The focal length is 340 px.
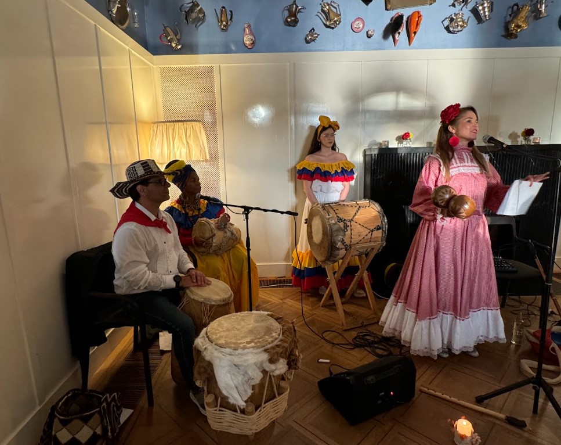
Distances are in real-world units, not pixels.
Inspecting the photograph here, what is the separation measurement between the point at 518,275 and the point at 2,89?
3382 millimetres

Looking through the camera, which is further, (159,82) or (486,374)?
(159,82)

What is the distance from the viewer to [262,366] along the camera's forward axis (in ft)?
4.36

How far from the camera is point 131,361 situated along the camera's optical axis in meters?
2.28

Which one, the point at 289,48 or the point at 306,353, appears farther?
the point at 289,48

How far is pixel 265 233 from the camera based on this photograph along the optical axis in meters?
3.74

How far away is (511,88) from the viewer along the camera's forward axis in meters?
3.44

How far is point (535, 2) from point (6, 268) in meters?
4.74

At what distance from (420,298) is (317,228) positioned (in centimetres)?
82

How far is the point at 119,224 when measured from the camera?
1867mm

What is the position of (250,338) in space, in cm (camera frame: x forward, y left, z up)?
(138, 12, -47)

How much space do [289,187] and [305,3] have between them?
180cm

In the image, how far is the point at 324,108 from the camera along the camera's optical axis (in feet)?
11.4

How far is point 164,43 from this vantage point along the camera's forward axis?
340cm

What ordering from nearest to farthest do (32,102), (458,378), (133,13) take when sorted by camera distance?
(32,102) < (458,378) < (133,13)

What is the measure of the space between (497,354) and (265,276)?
7.41 feet

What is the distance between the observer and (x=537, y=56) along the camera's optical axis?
11.1 ft

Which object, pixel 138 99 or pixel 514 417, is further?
pixel 138 99

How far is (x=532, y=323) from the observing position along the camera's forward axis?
8.86ft

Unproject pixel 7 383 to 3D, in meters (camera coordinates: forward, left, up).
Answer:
(1.44, 1.16, -0.68)

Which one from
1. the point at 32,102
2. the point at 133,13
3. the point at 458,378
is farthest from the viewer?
the point at 133,13

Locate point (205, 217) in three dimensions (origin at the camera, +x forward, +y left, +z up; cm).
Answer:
(267, 59, 4)

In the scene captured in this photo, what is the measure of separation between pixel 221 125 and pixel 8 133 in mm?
2186
